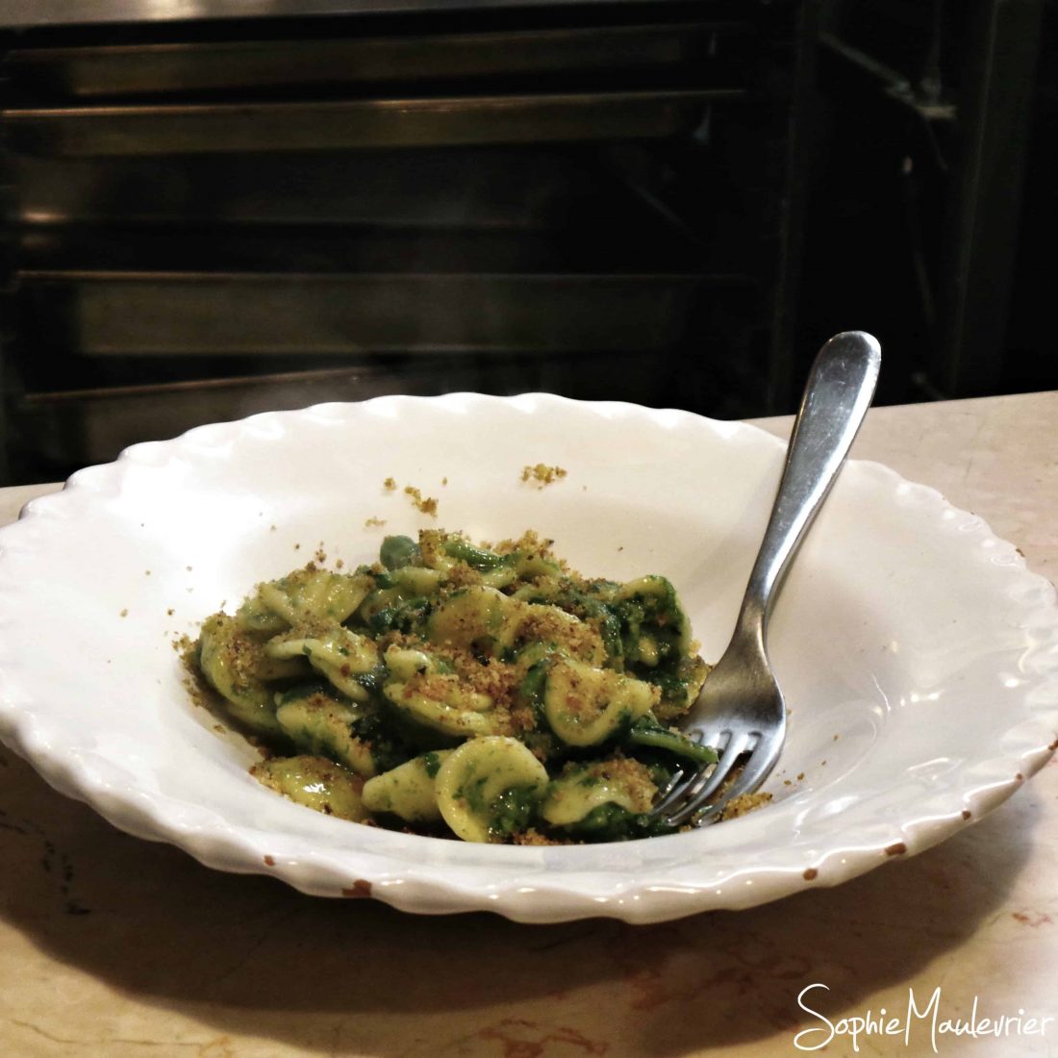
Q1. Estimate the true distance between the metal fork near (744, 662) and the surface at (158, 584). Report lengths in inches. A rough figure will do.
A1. Somewhere around 6 inches.

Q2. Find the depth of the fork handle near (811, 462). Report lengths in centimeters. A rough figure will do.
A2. Close to 57 centimeters.

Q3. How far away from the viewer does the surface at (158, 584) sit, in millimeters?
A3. 532 millimeters or so.

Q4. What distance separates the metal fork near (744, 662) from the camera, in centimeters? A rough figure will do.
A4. Roughly 54 centimeters.

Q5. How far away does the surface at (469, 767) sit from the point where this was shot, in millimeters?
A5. It's 472 millimeters away.

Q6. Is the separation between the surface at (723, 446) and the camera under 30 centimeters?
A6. nope

